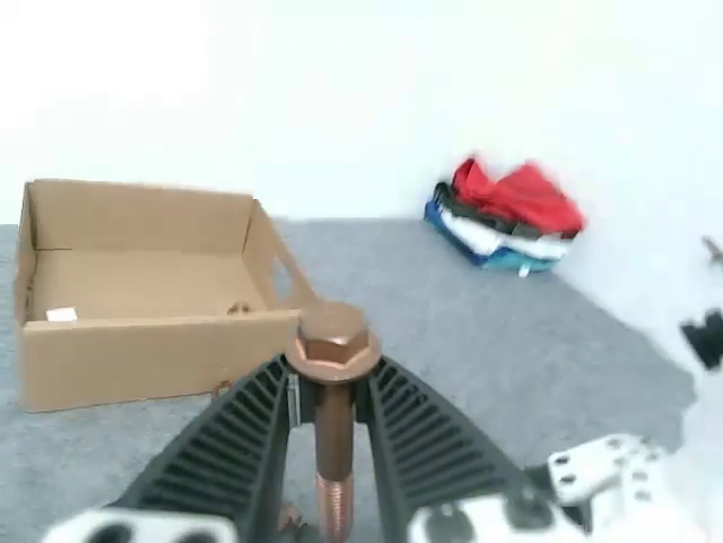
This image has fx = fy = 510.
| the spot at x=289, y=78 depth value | 543 mm |
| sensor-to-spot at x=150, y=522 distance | 72 mm |
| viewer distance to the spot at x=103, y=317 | 391 mm |
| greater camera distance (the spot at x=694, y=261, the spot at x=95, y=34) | the spot at x=694, y=261 |
